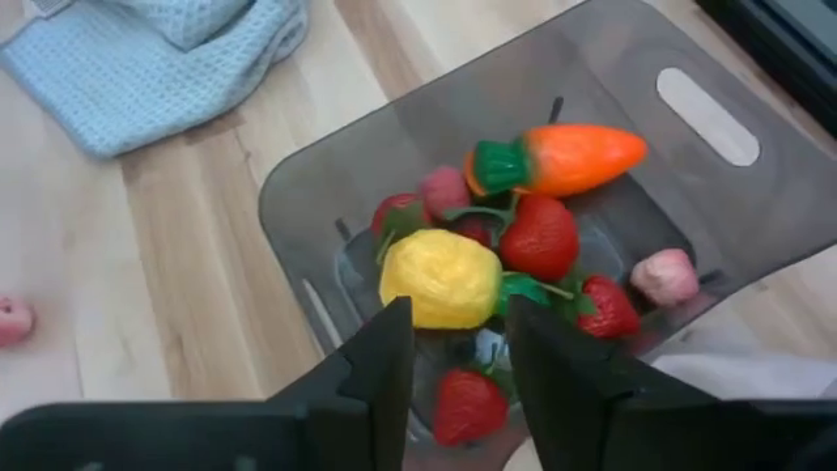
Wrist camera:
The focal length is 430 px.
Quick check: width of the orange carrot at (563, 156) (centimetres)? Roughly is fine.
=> 4cm.
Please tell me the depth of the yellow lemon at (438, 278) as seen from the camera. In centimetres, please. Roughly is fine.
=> 19cm.
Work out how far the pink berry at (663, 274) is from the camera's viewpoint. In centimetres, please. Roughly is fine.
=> 21cm.
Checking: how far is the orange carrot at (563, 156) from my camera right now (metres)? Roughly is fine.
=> 0.22m.
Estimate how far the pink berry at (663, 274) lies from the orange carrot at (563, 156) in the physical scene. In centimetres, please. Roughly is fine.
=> 8cm.
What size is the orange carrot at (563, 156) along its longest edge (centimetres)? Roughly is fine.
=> 9cm.
